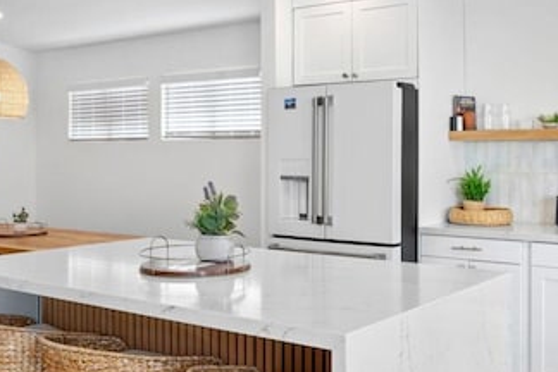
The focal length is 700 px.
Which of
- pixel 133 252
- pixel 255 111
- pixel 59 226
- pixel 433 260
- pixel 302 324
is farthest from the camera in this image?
pixel 59 226

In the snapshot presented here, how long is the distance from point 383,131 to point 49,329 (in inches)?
80.0

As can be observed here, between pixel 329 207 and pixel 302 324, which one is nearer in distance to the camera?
pixel 302 324

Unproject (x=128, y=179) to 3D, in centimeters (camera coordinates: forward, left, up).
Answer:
(681, 142, 6)

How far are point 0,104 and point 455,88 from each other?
10.4ft

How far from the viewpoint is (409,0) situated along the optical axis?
411 centimetres

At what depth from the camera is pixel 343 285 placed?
7.45 ft

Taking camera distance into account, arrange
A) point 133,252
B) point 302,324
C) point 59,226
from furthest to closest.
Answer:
point 59,226 → point 133,252 → point 302,324

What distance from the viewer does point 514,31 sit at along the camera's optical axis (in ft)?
14.7

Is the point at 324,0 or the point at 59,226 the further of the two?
the point at 59,226

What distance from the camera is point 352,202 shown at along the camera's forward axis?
13.3 feet

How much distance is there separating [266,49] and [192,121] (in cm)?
186

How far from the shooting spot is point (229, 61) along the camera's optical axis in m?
5.96

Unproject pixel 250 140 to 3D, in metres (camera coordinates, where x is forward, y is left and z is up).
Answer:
(5.83, 0.23, 0.38)

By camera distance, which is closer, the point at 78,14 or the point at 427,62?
the point at 427,62

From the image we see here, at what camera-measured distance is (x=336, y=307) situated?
1920 millimetres

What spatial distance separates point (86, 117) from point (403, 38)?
406cm

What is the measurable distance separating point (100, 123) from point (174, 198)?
1275 millimetres

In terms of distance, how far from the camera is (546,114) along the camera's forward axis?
172 inches

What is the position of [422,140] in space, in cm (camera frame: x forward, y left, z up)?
(419, -88, 28)

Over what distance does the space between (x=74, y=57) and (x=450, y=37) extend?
13.9 feet

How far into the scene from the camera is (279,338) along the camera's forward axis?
5.76 feet

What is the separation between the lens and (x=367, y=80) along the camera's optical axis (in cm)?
431
